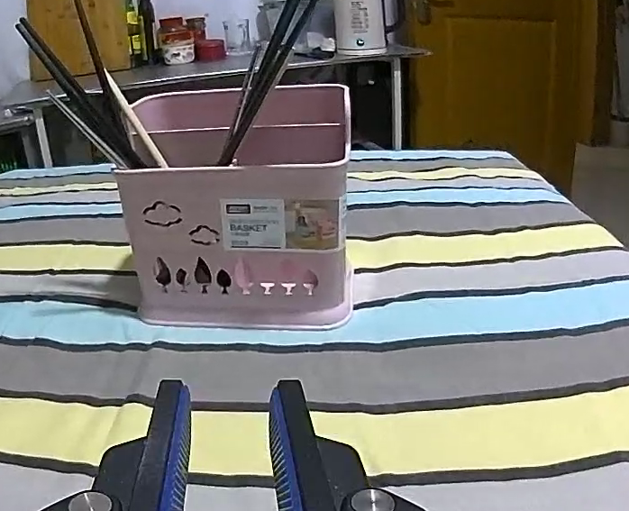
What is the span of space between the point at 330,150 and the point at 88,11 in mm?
1493

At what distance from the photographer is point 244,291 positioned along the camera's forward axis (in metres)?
0.351

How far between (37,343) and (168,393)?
277 millimetres

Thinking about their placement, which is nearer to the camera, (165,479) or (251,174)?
(165,479)

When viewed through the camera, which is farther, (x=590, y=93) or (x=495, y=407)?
(x=590, y=93)

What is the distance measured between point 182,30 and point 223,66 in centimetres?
28.4

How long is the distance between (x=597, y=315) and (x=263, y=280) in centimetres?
22.7

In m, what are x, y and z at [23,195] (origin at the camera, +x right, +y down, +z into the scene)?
(-0.357, -0.077, 0.616)

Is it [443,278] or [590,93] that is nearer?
[443,278]

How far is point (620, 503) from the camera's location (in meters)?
0.214

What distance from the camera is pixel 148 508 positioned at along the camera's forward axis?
0.076 m

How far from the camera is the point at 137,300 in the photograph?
1.277ft

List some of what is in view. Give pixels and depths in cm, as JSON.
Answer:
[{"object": "striped tablecloth", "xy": [455, 375], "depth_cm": 30.4}, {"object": "pink utensil basket", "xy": [241, 232], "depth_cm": 33.2}]

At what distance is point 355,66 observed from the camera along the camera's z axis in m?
1.770

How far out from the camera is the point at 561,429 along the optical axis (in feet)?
0.854

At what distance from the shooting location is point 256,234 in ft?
1.089

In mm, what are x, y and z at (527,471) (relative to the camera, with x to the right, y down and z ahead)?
(106, 102, 239)

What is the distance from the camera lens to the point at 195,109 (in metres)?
0.388
